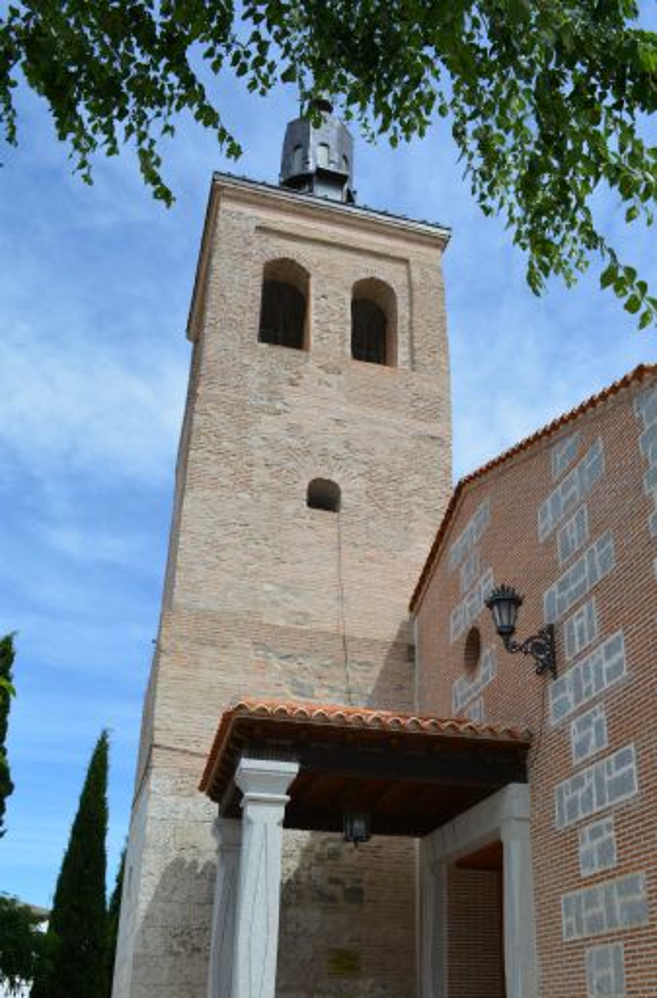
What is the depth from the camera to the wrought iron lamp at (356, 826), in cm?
891.4
